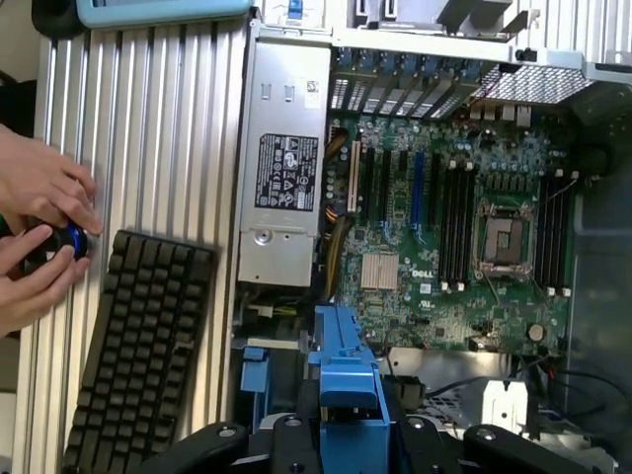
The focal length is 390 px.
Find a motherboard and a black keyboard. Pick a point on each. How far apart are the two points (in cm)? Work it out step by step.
Motherboard: pixel (457, 262), depth ~ 48.8 cm
Black keyboard: pixel (152, 303), depth ~ 46.2 cm
Difference across the image ~ 37.7 cm
Depth difference = 48.8 - 46.2 = 2.6 cm
Straight-line distance = sqrt(difference across the image**2 + depth difference**2) = sqrt(37.7**2 + 2.6**2) = 37.8 cm
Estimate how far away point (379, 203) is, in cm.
48.7
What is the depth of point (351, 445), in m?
0.102
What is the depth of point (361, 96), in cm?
43.2
